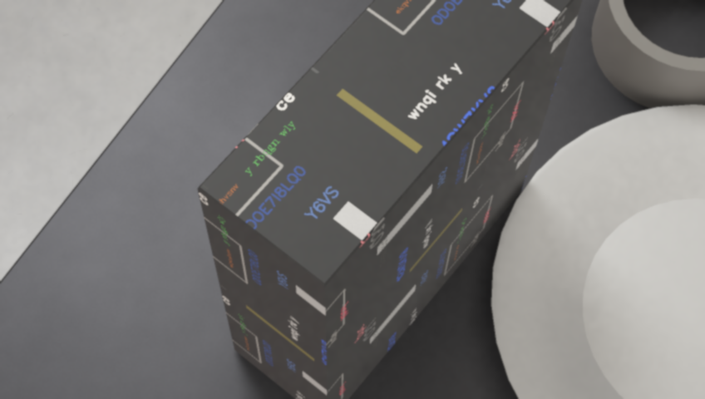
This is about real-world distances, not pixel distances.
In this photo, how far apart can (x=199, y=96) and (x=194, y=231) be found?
80 millimetres

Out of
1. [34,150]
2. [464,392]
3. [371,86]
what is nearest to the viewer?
[371,86]

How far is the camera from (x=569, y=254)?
69.3 cm

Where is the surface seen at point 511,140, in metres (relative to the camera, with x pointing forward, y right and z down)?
(0.603, 0.072, -0.026)

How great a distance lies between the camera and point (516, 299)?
0.675 m

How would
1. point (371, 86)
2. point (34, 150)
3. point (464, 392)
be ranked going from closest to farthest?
1. point (371, 86)
2. point (464, 392)
3. point (34, 150)

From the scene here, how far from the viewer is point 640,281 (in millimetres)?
693

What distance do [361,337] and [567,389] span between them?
126mm

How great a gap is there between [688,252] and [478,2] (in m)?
0.239

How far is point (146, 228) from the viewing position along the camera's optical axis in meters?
0.705

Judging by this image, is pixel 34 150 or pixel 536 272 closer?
pixel 536 272

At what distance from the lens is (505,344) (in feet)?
2.174

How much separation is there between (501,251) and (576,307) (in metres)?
0.048

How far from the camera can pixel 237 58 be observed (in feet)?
2.449

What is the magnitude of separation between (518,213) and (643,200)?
0.071 metres

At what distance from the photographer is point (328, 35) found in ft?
2.470

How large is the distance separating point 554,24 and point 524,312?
0.195 metres

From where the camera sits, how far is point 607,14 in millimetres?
714

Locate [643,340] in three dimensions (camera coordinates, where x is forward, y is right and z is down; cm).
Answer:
(68.0, 14.7, 7.1)

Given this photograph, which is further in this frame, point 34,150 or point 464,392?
point 34,150

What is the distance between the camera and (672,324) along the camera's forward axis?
0.684 metres

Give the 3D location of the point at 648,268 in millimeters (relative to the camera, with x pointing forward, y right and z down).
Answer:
(696, 154, 36)
